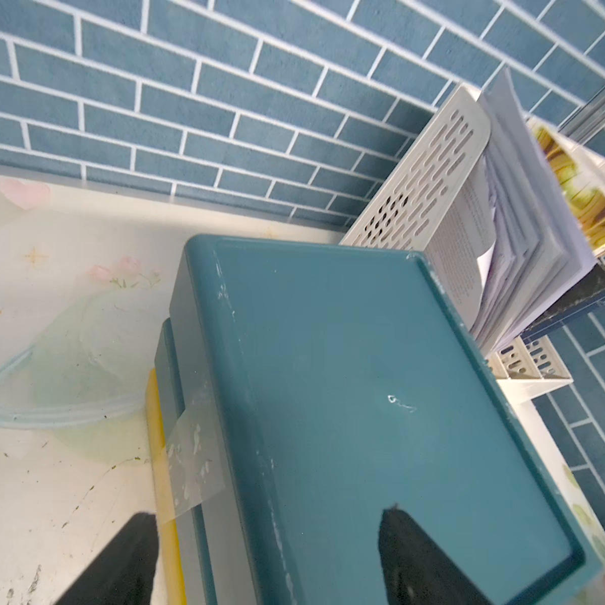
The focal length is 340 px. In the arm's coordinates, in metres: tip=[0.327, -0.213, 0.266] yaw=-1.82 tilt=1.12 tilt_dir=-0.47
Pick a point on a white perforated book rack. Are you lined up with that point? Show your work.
White perforated book rack: at (398, 221)
Going straight down, the gripper lands at: (146, 551)
Gap right in the picture ~ 0.238 m
Gap up in the picture ~ 0.345 m
Picture right, in the arm's axes = (cos(yaw), sin(yaw)) = (cos(-1.82), sin(-1.82)) = (-0.247, -0.969)
Picture up, in the arm's axes = (-sin(yaw), cos(yaw)) = (0.969, -0.247)
Move = gap right * picture right + gap up * picture up = 0.238 * (-0.247, -0.969) + 0.345 * (0.969, -0.247) = (0.276, -0.316) m
Target = tip + move = (0.327, -0.213) + (0.276, -0.316) = (0.603, -0.529) m
Length of the move = sqrt(0.276**2 + (-0.316)**2) = 0.420 m
Lined up (within 0.02 m)? 0.420 >= 0.02, so no
